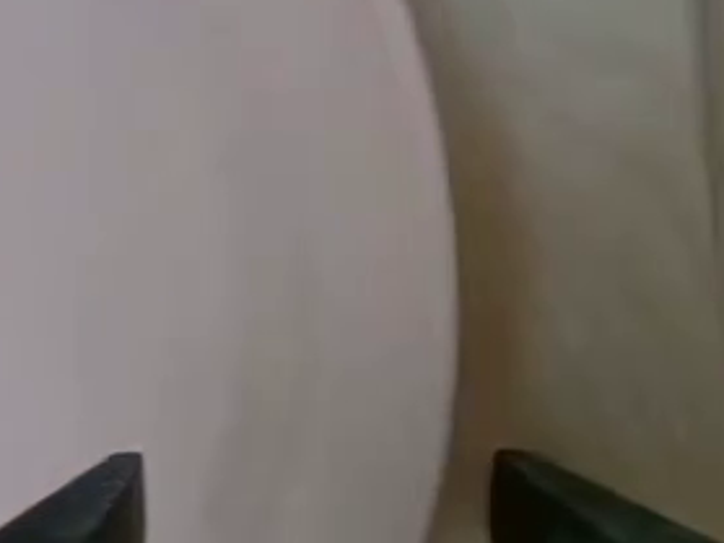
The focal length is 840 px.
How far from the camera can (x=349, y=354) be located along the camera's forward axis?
0.384 ft

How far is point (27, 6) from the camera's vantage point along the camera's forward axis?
13.4 cm

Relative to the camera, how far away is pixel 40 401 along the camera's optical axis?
13.4 cm

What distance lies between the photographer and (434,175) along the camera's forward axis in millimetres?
111

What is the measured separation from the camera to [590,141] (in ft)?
0.365

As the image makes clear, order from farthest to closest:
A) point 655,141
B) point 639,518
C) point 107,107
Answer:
point 107,107, point 655,141, point 639,518

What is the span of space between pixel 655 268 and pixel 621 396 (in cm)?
1.6

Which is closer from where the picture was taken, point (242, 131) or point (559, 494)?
point (559, 494)

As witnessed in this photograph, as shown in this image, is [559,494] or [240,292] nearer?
[559,494]

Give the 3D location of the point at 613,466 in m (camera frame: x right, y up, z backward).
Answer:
(0.032, -0.025, -0.110)

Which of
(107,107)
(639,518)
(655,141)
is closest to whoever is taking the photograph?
(639,518)

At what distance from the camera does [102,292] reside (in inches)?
5.11

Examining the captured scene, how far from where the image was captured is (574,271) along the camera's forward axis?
111 millimetres

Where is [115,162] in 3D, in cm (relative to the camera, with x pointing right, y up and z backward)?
(-3.8, 1.7, -12.9)

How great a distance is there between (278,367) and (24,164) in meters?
0.055

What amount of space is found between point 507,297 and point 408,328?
0.013m

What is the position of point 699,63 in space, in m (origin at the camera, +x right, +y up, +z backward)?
(0.039, 0.024, -0.108)

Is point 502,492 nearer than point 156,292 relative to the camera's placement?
Yes

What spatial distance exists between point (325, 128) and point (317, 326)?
0.027 metres

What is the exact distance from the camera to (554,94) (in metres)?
0.112

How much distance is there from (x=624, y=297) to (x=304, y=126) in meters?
0.048

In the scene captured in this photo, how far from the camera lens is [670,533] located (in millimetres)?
83

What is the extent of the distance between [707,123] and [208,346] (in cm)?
7.1
